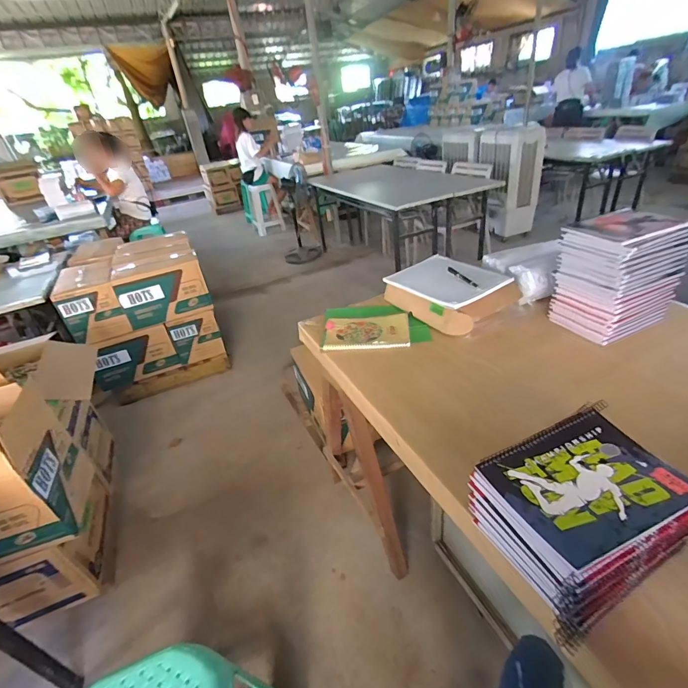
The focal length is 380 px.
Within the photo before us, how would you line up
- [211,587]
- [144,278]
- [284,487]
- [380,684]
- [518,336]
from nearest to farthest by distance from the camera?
[518,336] → [380,684] → [211,587] → [284,487] → [144,278]

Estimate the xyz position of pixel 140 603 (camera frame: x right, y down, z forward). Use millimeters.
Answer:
(-773, 988, 1457)

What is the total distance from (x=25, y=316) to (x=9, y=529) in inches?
64.75

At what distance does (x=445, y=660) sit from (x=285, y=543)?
73.5cm

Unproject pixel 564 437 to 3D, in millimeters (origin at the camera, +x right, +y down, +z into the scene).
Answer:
(291, 123, 498)

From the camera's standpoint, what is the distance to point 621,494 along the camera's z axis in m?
0.424

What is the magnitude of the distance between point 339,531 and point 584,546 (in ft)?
4.587

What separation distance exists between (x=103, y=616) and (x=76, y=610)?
0.192 meters

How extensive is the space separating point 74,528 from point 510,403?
1.311 meters

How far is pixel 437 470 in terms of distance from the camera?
627mm

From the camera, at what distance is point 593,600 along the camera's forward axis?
395mm

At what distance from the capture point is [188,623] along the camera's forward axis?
1349mm

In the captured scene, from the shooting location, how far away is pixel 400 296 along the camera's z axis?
1.125m

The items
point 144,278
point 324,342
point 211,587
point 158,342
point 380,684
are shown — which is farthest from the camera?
point 158,342

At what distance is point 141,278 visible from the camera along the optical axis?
235.3 cm

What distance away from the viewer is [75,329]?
237.7 centimetres

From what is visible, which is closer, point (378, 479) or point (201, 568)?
point (378, 479)

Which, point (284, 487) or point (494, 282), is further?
point (284, 487)

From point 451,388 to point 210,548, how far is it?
53.60 inches

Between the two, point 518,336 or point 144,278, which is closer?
point 518,336

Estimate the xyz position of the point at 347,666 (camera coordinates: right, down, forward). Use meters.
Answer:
(0.012, 1.013, 1.186)

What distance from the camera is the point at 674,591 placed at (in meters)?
0.447

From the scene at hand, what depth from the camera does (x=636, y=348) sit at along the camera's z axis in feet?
2.797
